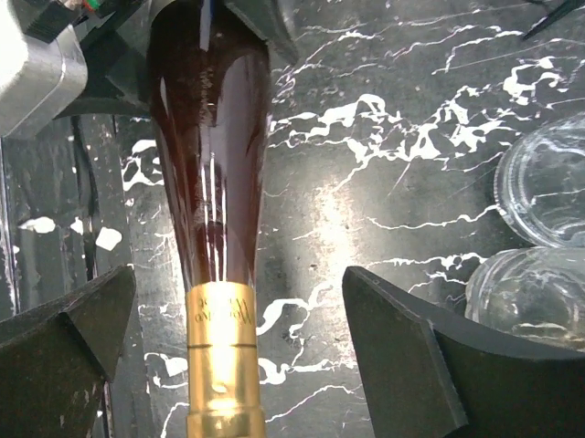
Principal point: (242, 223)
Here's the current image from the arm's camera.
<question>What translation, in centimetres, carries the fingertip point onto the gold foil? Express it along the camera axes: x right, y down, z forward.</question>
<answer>(-0.5, 4.2, -1.0)</answer>
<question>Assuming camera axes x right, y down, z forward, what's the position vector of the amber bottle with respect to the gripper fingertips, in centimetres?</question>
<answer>(-1.5, -10.0, 4.4)</answer>
